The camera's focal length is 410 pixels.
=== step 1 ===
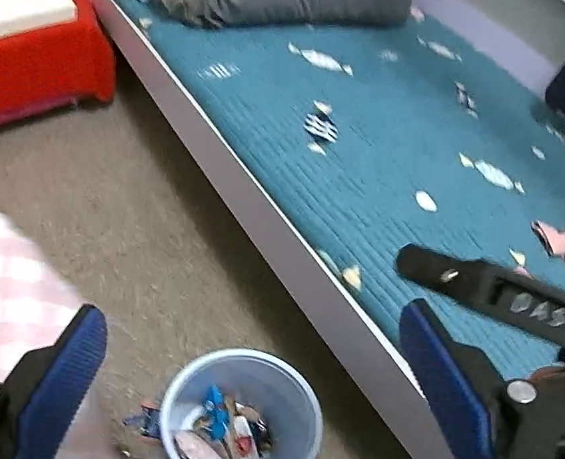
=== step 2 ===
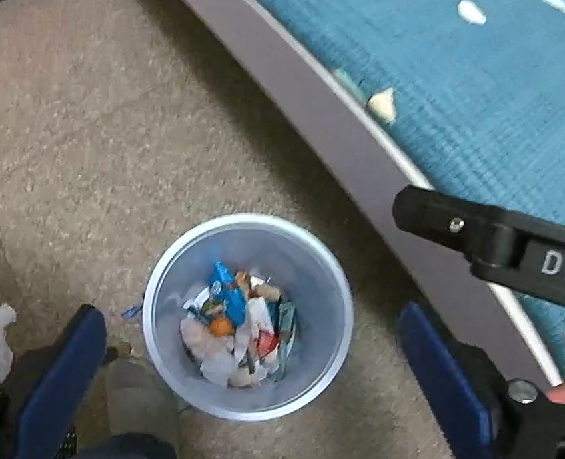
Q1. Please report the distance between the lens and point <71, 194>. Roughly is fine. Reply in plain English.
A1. It's 74 cm away.

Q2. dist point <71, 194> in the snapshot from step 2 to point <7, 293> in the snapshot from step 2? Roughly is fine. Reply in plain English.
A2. Roughly 24 cm in a straight line.

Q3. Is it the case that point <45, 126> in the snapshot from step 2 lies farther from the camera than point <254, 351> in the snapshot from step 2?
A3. yes

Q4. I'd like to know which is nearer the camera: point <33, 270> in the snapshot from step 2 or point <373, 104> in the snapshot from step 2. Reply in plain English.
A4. Point <373, 104> in the snapshot from step 2 is closest.

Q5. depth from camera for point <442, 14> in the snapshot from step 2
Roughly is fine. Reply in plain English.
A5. Looks like 44 cm.

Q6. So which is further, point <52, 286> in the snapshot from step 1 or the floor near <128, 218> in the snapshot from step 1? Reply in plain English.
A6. The floor near <128, 218> in the snapshot from step 1 is the more distant one.

